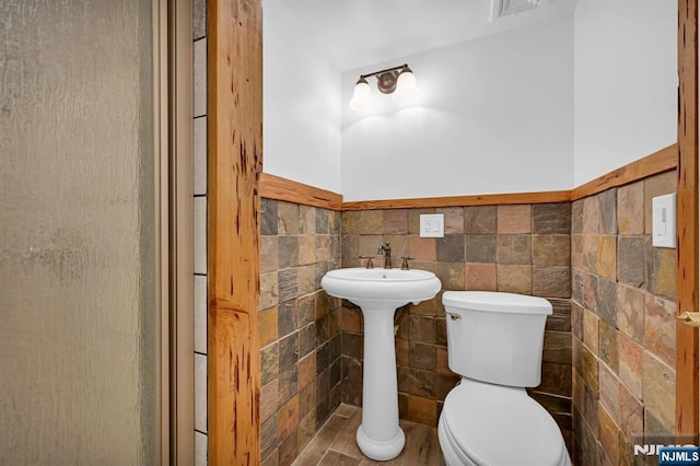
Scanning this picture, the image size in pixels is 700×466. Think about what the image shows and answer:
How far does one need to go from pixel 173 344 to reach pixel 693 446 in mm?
1173

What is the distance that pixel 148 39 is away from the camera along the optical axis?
681 mm

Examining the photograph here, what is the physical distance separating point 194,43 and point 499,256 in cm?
153

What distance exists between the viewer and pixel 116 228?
24.9 inches

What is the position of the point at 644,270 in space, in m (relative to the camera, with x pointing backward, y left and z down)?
(-0.84, -0.84, 0.11)

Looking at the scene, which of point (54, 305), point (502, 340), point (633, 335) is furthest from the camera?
point (502, 340)

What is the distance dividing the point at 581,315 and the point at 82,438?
1.70m

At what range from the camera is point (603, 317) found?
1087 millimetres

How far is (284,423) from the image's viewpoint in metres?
1.33

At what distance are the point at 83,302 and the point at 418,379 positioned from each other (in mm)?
1573

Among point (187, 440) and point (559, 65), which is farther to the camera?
point (559, 65)

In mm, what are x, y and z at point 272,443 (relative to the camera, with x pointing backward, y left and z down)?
(-1251, 326, 891)

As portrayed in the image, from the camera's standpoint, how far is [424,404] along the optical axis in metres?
1.65

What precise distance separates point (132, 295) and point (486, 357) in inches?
53.4

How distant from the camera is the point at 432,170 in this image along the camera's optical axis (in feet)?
5.57

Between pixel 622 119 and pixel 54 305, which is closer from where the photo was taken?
pixel 54 305

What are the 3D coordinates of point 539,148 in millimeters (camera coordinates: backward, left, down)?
(-1498, -962, -430)

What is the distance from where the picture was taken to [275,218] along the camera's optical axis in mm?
1293

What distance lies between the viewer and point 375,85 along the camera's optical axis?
6.05 ft

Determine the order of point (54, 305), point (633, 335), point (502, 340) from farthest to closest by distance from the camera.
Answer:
point (502, 340) → point (633, 335) → point (54, 305)

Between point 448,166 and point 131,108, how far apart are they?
1.45m

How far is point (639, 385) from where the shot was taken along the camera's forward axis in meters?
0.85

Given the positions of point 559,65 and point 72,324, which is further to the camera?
point 559,65
